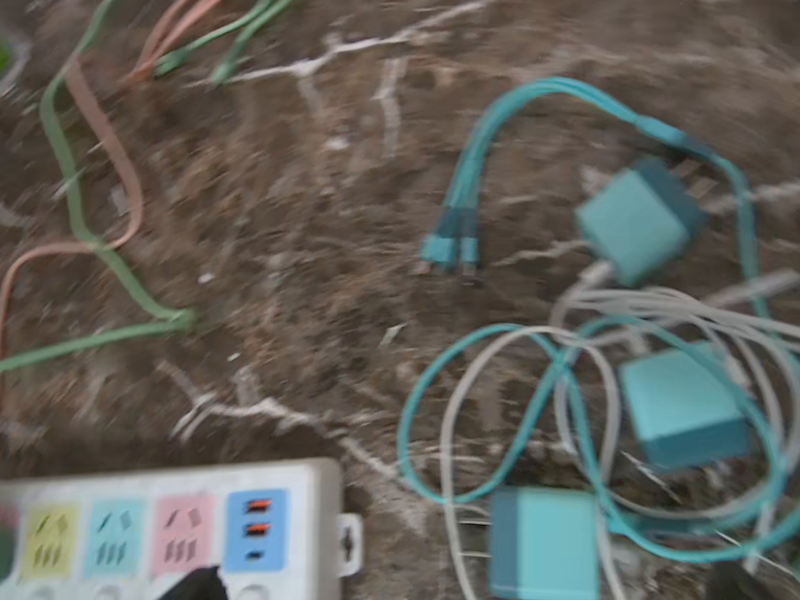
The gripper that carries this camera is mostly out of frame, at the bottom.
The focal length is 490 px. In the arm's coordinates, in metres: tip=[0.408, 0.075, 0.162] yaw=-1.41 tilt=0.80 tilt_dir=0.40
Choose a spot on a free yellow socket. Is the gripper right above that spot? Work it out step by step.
Free yellow socket: at (51, 521)
Where the gripper would land: (532, 534)
Error right in the image ≈ -0.258 m
Error up in the image ≈ -0.002 m
Image right, in the arm's axes = (cos(yaw), sin(yaw)) = (cos(-1.41), sin(-1.41)) = (0.160, -0.987)
Image up, in the arm's axes = (-sin(yaw), cos(yaw)) = (0.987, 0.160)
Move = error right * image right + error up * image up = -0.258 * (0.160, -0.987) + (-0.002) * (0.987, 0.160) = (-0.043, 0.254) m
Goal = tip + move = (0.408, 0.075) + (-0.043, 0.254) = (0.365, 0.329) m
Distance to move = sqrt((-0.043)^2 + 0.254^2) = 0.258 m
Lined up (within 0.02 m)? 0.258 >= 0.02, so no
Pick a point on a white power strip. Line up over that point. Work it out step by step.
White power strip: at (113, 537)
Where the gripper would land: (532, 534)
Error right in the image ≈ -0.214 m
Error up in the image ≈ -0.008 m
Image right, in the arm's axes = (cos(yaw), sin(yaw)) = (cos(-1.41), sin(-1.41)) = (0.160, -0.987)
Image up, in the arm's axes = (-sin(yaw), cos(yaw)) = (0.987, 0.160)
Move = error right * image right + error up * image up = -0.214 * (0.160, -0.987) + (-0.008) * (0.987, 0.160) = (-0.042, 0.210) m
Goal = tip + move = (0.408, 0.075) + (-0.042, 0.210) = (0.366, 0.285) m
Distance to move = sqrt((-0.042)^2 + 0.210^2) = 0.214 m
Lined up already (within 0.02 m)? 0.214 >= 0.02, so no
